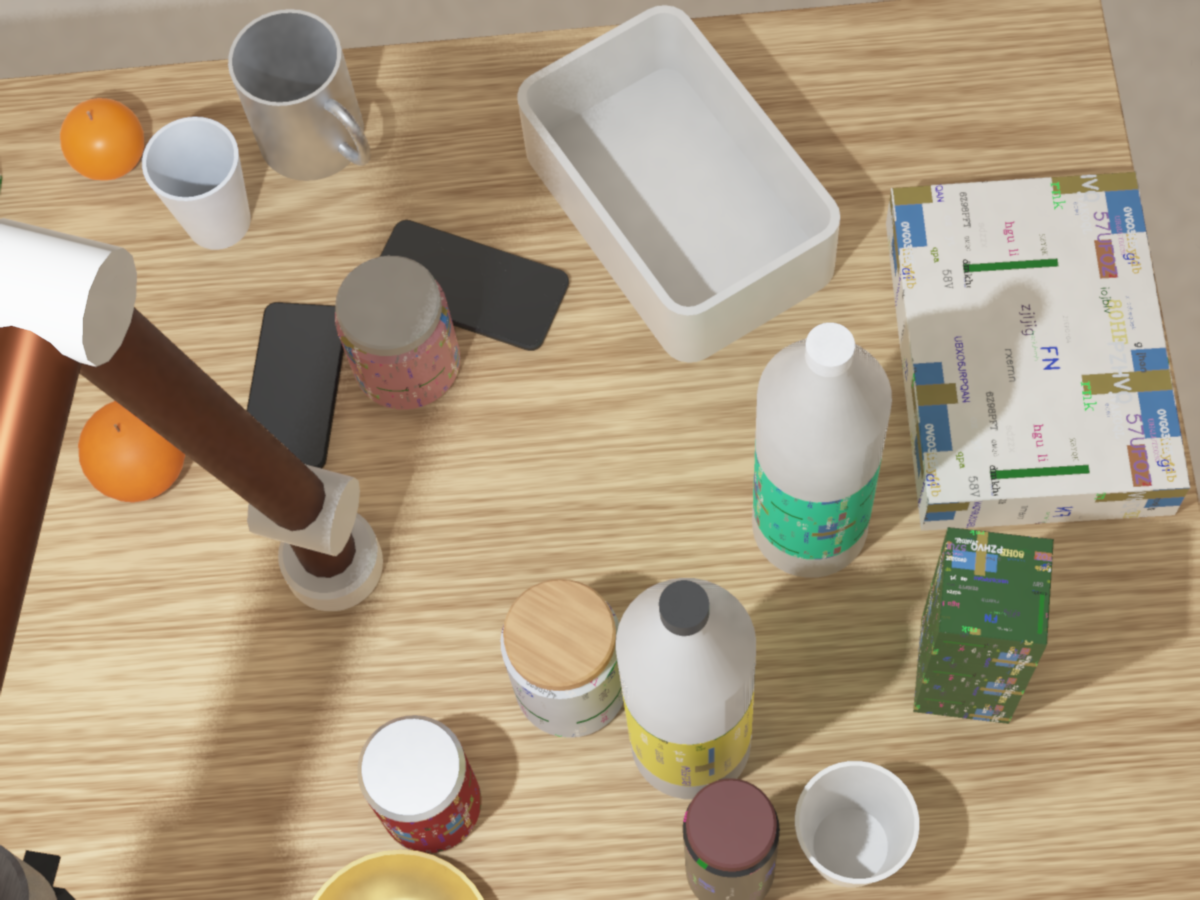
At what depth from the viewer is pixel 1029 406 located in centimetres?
152.4

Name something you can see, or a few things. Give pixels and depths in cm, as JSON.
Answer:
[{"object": "cup", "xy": [856, 823], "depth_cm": 146.4}, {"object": "phone", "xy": [485, 284], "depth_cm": 164.4}]

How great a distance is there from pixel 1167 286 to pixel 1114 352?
0.832 meters

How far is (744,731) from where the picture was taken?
54.64 inches

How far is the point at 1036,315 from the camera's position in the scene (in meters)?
1.553

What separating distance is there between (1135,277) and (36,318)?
91.2cm

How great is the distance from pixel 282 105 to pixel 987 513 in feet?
2.051

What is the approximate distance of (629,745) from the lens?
1499 millimetres

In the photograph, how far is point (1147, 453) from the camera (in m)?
1.504

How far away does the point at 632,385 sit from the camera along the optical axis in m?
1.612

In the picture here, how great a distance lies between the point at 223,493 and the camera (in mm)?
1595

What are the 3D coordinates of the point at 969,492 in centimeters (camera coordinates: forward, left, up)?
(150.0, -27.0, -3.1)

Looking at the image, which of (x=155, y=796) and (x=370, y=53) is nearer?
(x=155, y=796)

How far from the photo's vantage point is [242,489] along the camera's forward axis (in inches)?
50.97

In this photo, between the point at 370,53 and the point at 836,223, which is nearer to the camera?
the point at 836,223

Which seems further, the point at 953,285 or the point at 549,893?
the point at 953,285

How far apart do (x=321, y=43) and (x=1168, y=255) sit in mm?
1110

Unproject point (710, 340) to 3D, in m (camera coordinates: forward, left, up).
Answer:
(1.593, -0.086, 0.085)
